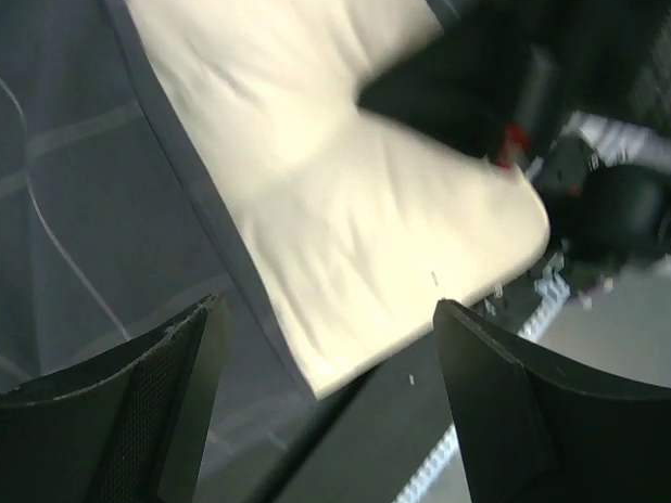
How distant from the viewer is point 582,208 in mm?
326

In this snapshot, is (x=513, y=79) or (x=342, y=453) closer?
(x=513, y=79)

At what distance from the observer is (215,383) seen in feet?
0.450

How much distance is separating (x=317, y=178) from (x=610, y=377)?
7.01 inches

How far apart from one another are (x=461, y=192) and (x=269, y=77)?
0.115m

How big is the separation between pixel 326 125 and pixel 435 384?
30.9 cm

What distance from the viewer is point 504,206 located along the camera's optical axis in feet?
0.771

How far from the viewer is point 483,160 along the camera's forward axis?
0.178 metres

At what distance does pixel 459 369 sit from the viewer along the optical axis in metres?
0.122

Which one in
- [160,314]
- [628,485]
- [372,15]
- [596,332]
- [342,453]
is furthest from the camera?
[596,332]

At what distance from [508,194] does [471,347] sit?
0.483 ft

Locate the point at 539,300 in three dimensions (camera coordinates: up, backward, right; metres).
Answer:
(-0.053, -0.450, 0.217)

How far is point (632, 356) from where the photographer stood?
49.1 cm

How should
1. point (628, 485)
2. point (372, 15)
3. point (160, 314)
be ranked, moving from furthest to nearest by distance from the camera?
point (160, 314)
point (372, 15)
point (628, 485)

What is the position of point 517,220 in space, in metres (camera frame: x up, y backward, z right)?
(0.018, -0.243, 0.105)

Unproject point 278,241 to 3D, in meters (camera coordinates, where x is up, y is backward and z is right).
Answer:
(0.006, -0.247, -0.033)

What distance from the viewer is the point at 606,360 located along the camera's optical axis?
482 millimetres

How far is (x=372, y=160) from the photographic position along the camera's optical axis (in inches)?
8.91

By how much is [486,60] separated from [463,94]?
16mm

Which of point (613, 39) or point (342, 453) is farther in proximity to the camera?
point (342, 453)

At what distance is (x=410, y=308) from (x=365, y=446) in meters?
0.227

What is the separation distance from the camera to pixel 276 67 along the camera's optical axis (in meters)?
0.211

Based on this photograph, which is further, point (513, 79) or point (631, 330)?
point (631, 330)
